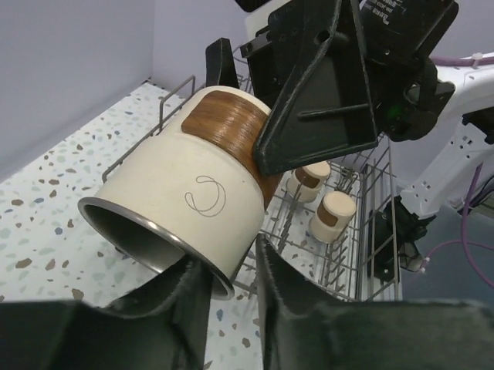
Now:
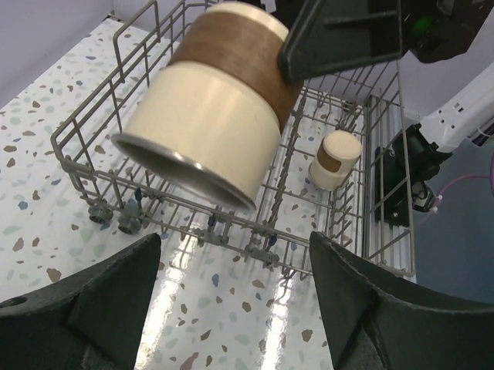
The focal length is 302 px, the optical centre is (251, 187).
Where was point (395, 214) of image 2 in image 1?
[386, 271]
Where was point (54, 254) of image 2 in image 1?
[80, 276]
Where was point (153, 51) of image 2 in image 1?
hidden
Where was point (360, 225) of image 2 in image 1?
[353, 277]
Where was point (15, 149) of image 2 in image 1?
[57, 182]
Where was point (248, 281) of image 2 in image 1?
[249, 319]
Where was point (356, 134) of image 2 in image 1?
[352, 196]
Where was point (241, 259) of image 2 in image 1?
[245, 298]
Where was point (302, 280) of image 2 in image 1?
hidden
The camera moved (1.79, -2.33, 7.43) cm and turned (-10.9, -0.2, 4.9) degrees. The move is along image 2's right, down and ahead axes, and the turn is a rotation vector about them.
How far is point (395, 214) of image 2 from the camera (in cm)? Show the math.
Match in image 1: (386, 271)
Lens distortion: small
Corrected for the turn = (386, 271) rotated by (10.9, 0.2, -4.9) degrees = (387, 200)
Shift in y = 200 - 214 = -14 px
Pixels from centre = 200 - 187 = 13 px
Depth = (focal length × move down - pixels from centre × move ahead) / shift = (302 × (-2.33) - 13 × 7.43) / (-14) = (-703.66 - 96.59) / (-14) = -800.25 / (-14) = 57.2 cm
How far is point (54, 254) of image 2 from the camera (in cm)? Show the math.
Match in image 1: (80, 276)
Lens distortion: small
Corrected for the turn = (80, 276) rotated by (10.9, 0.2, -4.9) degrees = (94, 230)
Shift in x = 94 - 54 = 40 px
Pixels from centre = 94 - 251 = -157 px
Depth = (focal length × move right - pixels from centre × move ahead) / shift = (302 × 1.79 - (-157) × 7.43) / 40 = (540.58 - (-1166.51)) / 40 = 1707.09 / 40 = 42.7 cm
